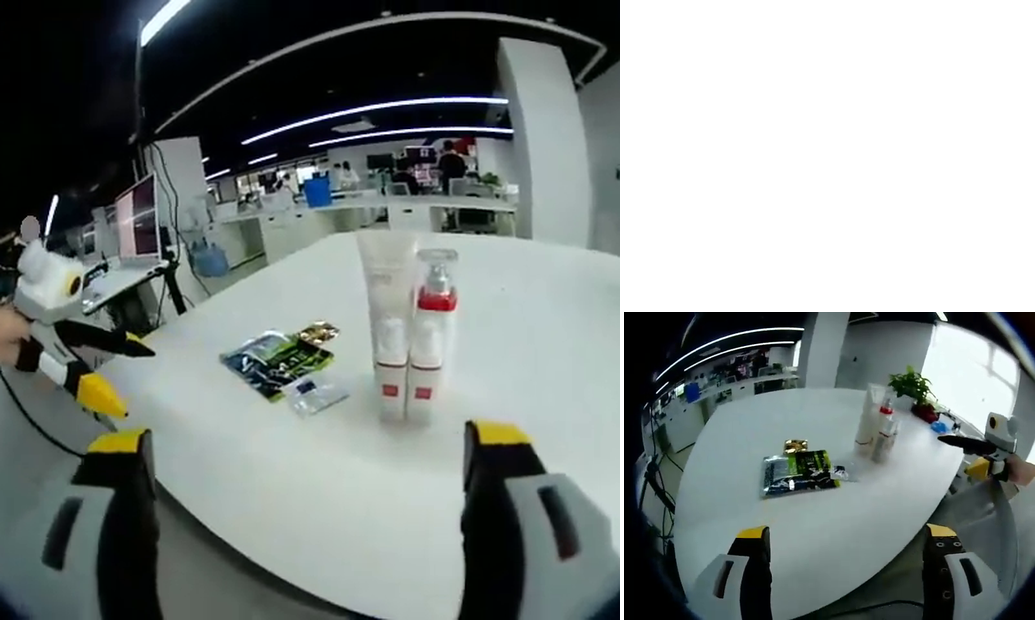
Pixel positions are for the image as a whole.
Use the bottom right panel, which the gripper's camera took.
Estimate depth: the red collar at pixel (886, 411). [cm] Just the number.
30.0
Estimate depth: the round white table at pixel (835, 524). [cm] Just the number.
21.0
Estimate depth: the potted plant at pixel (913, 384). [cm] Just the number.
77.9
Estimate depth: the surface at (930, 468). [cm] Just the number.
38.0
Estimate depth: the gold packet at pixel (795, 445). [cm] Just the number.
34.3
Estimate depth: the tall white tube at pixel (867, 418). [cm] Just the number.
29.0
